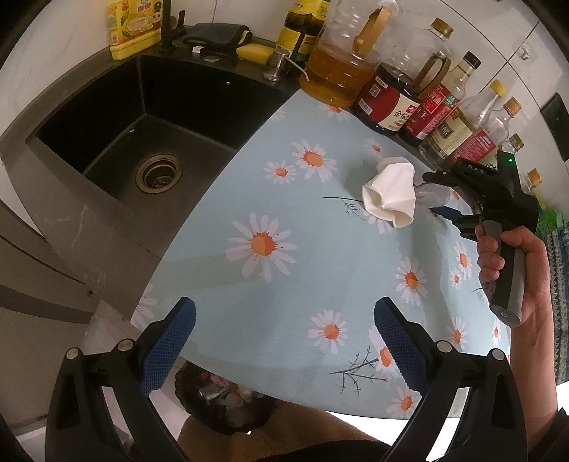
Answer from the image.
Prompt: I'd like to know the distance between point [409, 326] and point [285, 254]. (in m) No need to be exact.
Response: 0.14

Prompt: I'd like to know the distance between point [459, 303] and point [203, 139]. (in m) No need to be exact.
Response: 0.60

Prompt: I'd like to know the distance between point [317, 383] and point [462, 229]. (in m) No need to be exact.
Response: 0.30

